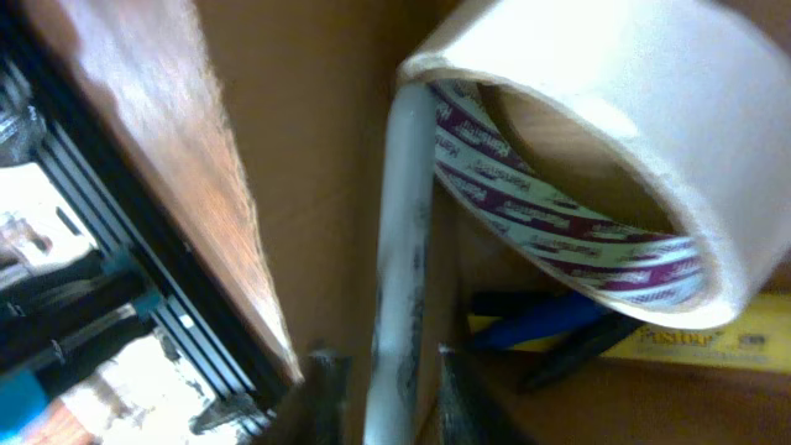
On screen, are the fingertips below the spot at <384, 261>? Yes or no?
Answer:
yes
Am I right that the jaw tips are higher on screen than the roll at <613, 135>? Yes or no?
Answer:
no
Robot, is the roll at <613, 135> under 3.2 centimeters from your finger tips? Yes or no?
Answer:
no
